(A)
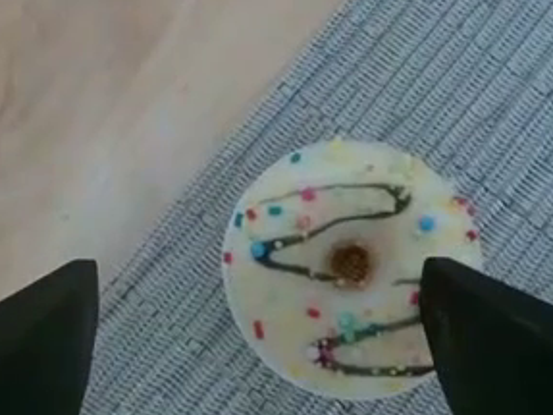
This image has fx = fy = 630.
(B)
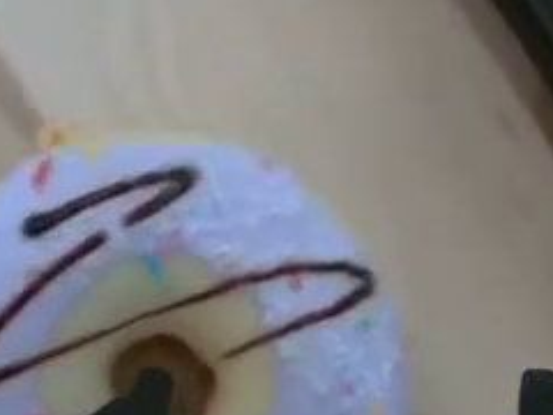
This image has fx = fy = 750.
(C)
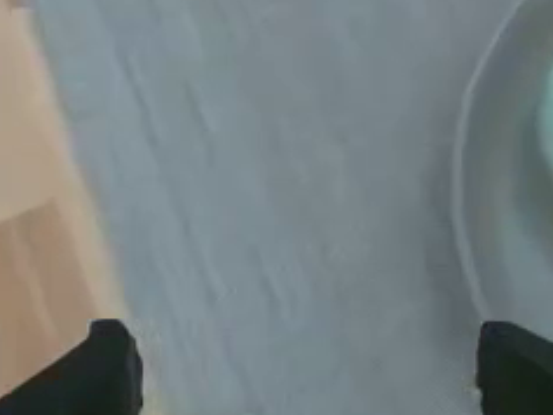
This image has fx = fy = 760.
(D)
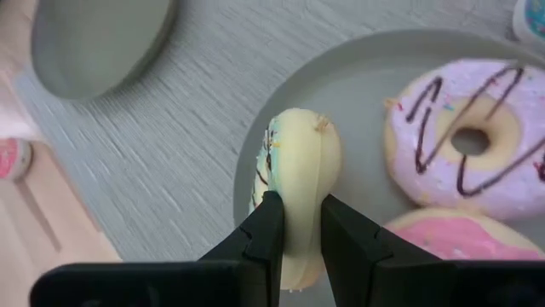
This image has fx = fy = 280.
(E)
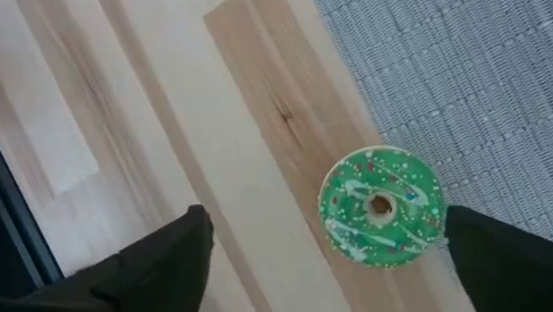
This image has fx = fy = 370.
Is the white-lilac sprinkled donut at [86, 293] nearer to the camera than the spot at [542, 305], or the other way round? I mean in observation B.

white-lilac sprinkled donut at [86, 293]

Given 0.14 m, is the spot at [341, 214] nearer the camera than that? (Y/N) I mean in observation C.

N

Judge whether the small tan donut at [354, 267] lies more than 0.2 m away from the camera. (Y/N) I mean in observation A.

N

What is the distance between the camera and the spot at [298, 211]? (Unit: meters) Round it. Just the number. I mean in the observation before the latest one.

0.09

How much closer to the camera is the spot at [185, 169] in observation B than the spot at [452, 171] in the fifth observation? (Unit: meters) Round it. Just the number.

0.02

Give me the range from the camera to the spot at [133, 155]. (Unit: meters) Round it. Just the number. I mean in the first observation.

0.13

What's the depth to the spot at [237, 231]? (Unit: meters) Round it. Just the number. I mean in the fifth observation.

0.17

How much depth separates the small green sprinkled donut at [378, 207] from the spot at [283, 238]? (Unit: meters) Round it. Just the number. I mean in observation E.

0.03

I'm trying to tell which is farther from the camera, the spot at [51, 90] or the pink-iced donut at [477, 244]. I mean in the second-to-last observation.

spot at [51, 90]

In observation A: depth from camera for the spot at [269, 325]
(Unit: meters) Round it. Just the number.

0.11

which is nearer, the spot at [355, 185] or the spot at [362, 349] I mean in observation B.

spot at [362, 349]

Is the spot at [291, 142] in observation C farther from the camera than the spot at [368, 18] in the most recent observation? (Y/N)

Y

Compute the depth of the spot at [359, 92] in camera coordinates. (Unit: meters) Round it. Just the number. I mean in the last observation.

0.15

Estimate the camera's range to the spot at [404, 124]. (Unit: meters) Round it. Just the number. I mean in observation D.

0.14

